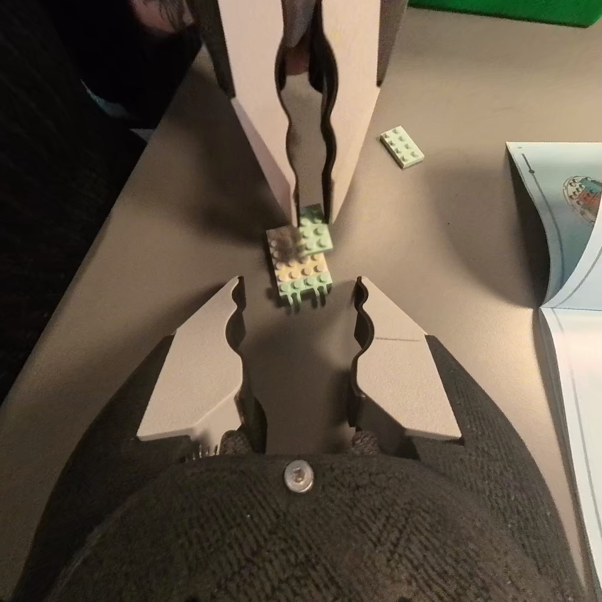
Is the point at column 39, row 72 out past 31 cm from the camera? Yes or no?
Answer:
No
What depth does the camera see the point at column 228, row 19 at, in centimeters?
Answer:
Estimated at 10.1 cm.
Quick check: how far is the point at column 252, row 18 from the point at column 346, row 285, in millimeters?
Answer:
I get 127 mm.
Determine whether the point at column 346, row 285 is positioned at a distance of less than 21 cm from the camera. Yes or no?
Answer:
Yes
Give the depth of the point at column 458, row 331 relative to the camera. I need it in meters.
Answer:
It's roughly 0.142 m from the lens.
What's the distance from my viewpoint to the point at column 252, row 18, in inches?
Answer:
Roughly 4.0 in from the viewpoint.
